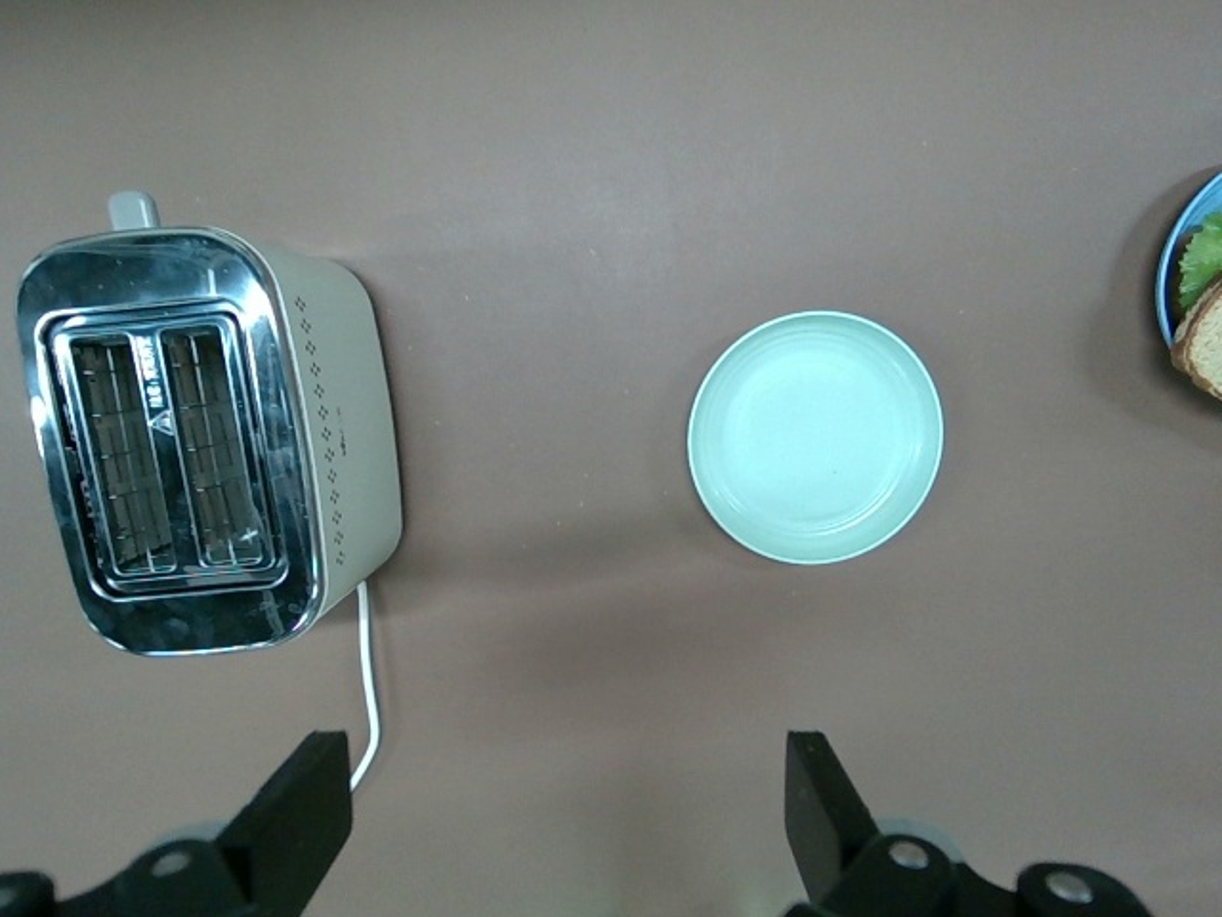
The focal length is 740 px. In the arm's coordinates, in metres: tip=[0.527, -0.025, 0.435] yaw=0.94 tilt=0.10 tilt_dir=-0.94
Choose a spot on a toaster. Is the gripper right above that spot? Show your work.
Toaster: pixel (210, 400)
Spot straight below the gripper: (621, 441)
Gap right in the picture ≈ -0.246 m
Gap up in the picture ≈ 0.055 m
Picture right, in the arm's axes = (cos(yaw), sin(yaw)) = (cos(0.94), sin(0.94)) = (0.590, 0.808)
Picture up, in the arm's axes = (-sin(yaw), cos(yaw)) = (-0.808, 0.590)
Move = gap right × picture right + gap up × picture up = -0.246 × (0.590, 0.808) + 0.055 × (-0.808, 0.590) = (-0.190, -0.166) m
Goal = tip + move = (0.527, -0.025) + (-0.190, -0.166) = (0.337, -0.191) m
Distance to move = √((-0.190)² + (-0.166)²) = 0.252 m
Lined up (within 0.02 m)? 0.252 ≥ 0.02, so no
